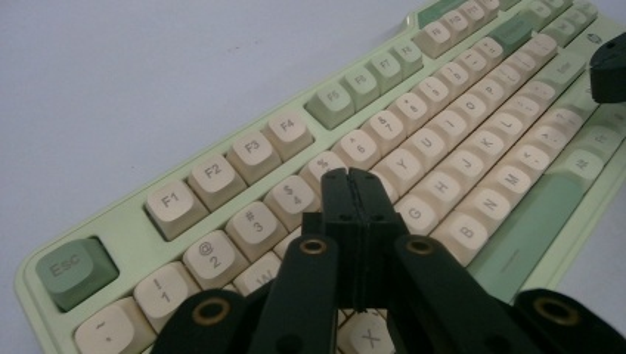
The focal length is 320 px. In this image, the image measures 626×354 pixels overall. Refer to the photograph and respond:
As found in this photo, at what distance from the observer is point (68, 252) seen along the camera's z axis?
106 millimetres

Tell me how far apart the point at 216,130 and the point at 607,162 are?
207mm

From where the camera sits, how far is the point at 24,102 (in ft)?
0.636

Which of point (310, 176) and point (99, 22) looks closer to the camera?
point (310, 176)

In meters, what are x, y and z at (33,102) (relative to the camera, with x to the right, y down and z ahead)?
(-0.171, -0.046, 0.194)

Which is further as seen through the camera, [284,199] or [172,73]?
[172,73]

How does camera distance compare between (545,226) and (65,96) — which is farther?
(65,96)

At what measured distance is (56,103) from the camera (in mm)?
194

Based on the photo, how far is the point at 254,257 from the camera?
119 mm

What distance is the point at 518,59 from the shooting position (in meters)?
0.189

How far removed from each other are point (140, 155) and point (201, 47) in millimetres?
97

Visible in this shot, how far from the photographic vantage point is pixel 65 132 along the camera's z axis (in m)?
0.183

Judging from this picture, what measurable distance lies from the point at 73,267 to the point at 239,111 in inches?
4.76

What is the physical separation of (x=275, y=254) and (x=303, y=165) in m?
0.042

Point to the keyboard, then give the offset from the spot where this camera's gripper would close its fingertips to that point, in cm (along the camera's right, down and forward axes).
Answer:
(222, 170), offset (-4.6, -1.0, 1.5)

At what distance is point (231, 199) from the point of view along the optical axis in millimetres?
132

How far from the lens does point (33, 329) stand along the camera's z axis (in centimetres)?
10.4

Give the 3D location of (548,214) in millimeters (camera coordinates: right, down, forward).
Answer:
(101, 16, 136)
